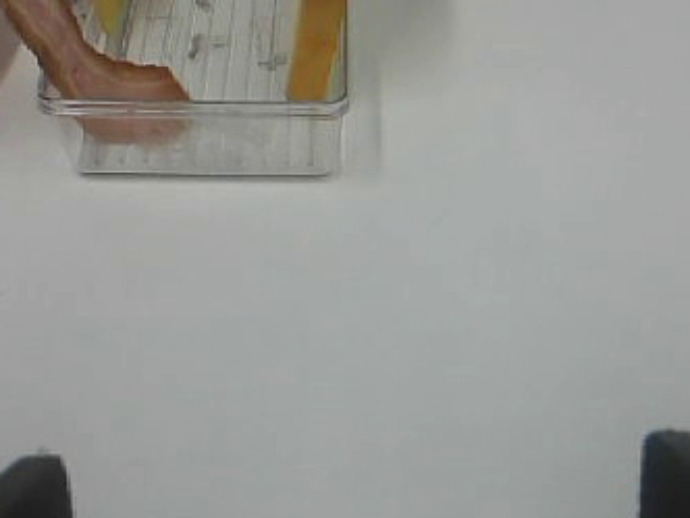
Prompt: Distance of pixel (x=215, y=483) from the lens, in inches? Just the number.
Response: 14.7

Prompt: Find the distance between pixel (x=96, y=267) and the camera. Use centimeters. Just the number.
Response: 43.7

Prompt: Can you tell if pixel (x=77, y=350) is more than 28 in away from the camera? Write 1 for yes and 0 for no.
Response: 0

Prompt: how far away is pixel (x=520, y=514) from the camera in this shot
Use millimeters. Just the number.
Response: 367

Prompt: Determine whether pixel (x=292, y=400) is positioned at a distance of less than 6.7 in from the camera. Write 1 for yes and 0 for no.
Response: 0

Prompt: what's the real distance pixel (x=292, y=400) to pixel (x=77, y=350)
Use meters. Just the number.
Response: 0.088

